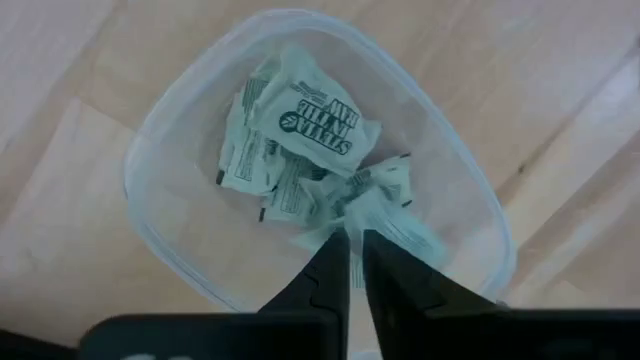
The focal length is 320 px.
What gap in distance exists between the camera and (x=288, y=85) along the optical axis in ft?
0.37

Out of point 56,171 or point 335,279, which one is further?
point 56,171

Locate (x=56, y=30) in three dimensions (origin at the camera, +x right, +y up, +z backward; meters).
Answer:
(-0.088, 0.050, -0.105)

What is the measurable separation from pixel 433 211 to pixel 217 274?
4.46 inches

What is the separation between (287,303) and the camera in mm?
61

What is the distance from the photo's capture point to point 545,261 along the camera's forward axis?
20.5 cm

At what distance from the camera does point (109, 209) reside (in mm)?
132

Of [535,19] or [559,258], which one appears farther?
[559,258]

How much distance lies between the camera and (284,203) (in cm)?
14.0

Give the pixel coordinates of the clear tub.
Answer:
[171,262]

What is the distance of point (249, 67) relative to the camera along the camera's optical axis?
0.400ft

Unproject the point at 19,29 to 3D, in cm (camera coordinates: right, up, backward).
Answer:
(-9.7, 5.0, -10.3)

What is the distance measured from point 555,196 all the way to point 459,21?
0.12m

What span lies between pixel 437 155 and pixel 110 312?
0.566 ft

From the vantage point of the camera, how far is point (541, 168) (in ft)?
0.57

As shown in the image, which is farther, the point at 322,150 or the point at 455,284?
the point at 322,150

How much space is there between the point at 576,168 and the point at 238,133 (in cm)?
18.4

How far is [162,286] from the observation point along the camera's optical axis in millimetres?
151
